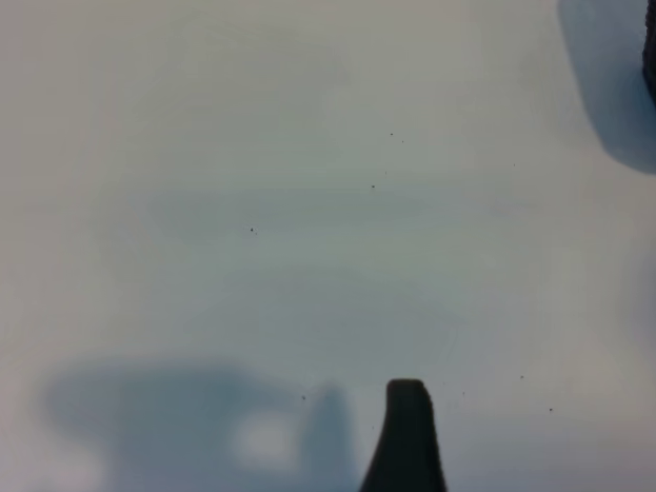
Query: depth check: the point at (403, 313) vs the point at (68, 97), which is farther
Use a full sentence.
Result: From the camera's viewpoint, the farther of the point at (403, 313) and the point at (68, 97) is the point at (68, 97).
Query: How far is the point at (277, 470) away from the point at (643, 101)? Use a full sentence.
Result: Going straight from the point at (277, 470) to the point at (643, 101) covers 0.359 meters.
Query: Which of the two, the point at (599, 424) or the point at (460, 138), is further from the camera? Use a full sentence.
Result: For the point at (599, 424) versus the point at (460, 138), the deeper object is the point at (460, 138).
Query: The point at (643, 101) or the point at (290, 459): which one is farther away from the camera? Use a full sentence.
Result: In terms of distance to the camera, between the point at (643, 101) and the point at (290, 459) the larger belongs to the point at (643, 101).
